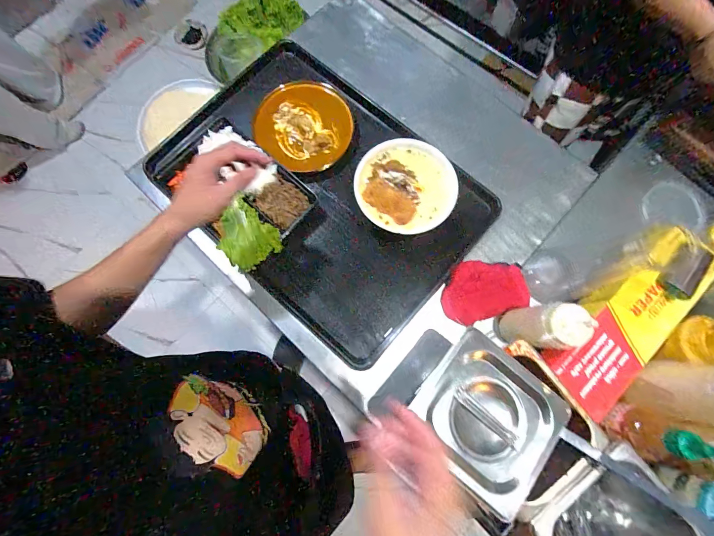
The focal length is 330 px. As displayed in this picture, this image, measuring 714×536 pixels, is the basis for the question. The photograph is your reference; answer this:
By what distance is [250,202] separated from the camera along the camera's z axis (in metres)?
0.630

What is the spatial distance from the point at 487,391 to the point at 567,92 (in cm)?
77.3

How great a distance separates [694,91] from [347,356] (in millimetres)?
811

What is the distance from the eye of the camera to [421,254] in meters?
0.579

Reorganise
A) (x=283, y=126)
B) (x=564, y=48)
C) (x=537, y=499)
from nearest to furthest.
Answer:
(x=537, y=499) < (x=283, y=126) < (x=564, y=48)

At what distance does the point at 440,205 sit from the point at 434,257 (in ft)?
0.310

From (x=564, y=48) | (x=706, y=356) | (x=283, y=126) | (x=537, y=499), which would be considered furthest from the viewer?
(x=564, y=48)

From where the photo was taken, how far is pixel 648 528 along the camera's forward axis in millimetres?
487

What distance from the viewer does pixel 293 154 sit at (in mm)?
663

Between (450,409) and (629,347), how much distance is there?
30.0cm

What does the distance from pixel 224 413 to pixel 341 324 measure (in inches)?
11.09

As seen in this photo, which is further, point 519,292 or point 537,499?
point 519,292

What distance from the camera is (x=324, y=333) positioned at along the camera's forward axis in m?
0.601

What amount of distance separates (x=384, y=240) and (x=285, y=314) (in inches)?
8.81

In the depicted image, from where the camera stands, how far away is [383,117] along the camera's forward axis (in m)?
0.759

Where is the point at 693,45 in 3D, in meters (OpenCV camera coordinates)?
(0.613, -0.406, 0.605)

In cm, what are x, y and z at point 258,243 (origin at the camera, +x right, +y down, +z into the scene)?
(-17.6, -4.5, 59.3)

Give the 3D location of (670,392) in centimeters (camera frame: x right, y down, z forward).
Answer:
(42.6, 16.9, 45.1)

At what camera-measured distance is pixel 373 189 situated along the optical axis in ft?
1.932

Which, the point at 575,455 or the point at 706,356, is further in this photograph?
the point at 706,356

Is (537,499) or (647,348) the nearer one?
(537,499)

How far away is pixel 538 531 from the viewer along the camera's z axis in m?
0.409

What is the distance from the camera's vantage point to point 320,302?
60.6cm
